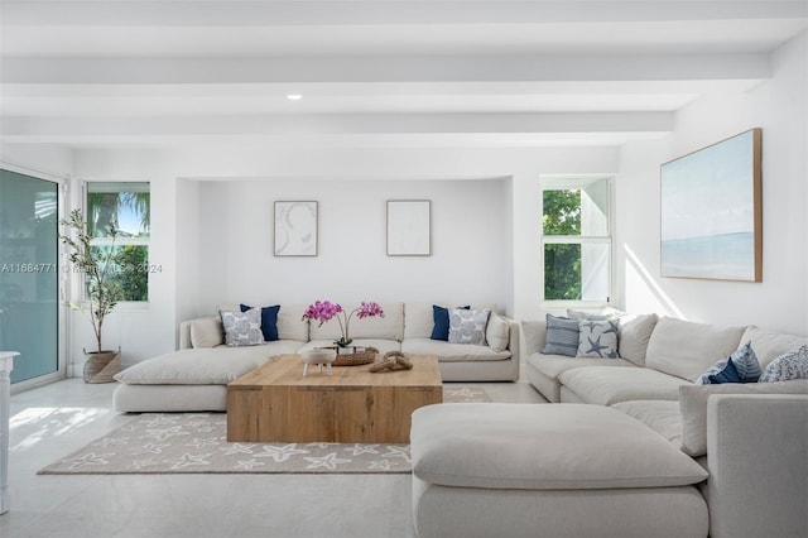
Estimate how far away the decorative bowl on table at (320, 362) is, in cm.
390.0
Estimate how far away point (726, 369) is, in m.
2.58
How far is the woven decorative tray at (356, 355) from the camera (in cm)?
426.2
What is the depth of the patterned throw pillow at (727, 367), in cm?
259.0
